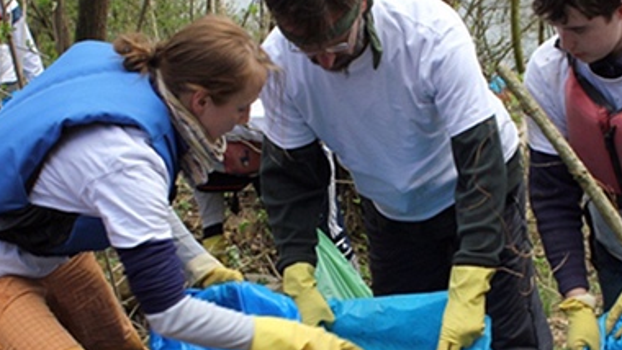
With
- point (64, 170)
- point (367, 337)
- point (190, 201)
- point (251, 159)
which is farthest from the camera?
point (190, 201)

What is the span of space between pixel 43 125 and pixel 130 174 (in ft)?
0.77

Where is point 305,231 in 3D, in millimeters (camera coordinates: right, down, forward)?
(-15, 148, 2697)

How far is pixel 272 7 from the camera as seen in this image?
2269 mm

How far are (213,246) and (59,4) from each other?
41.4 inches

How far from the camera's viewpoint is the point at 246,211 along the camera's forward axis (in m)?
4.77

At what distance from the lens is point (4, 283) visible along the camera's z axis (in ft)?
8.02

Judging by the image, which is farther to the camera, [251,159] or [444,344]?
[251,159]

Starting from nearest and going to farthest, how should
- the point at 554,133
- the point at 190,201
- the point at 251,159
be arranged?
the point at 554,133 → the point at 251,159 → the point at 190,201

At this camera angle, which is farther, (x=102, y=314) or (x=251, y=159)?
(x=251, y=159)

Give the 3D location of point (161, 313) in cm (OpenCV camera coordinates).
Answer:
(-31, 29, 217)

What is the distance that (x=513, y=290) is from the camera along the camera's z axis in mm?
2636

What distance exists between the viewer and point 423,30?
240cm

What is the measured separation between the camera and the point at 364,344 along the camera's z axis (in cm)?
262

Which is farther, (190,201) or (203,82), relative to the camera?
(190,201)

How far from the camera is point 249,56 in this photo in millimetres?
2219

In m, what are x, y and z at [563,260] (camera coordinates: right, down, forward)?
(0.62, 0.21, 2.49)

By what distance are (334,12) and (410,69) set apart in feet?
0.92

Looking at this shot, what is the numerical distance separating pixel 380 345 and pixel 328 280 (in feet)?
1.17

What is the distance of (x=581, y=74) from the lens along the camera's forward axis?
7.74 feet

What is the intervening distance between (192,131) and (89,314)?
0.81 meters

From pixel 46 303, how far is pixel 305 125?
81 centimetres

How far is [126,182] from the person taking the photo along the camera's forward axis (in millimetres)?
2087
